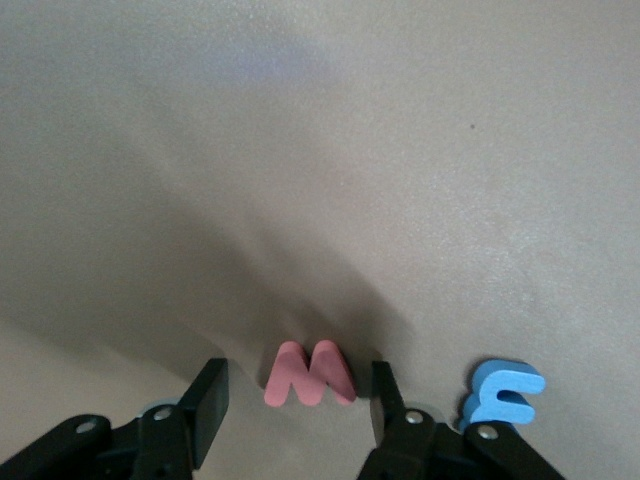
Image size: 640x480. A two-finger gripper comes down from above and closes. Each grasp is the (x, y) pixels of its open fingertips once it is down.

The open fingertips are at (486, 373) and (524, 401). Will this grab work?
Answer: No

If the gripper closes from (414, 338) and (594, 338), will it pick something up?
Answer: No

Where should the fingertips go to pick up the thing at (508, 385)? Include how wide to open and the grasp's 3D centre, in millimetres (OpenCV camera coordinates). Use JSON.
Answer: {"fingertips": [[492, 340], [509, 435]], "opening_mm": 45, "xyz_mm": [71, 58, 154]}

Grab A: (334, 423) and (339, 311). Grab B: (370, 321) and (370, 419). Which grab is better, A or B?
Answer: A

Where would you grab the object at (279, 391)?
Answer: [[307, 316], [311, 418]]

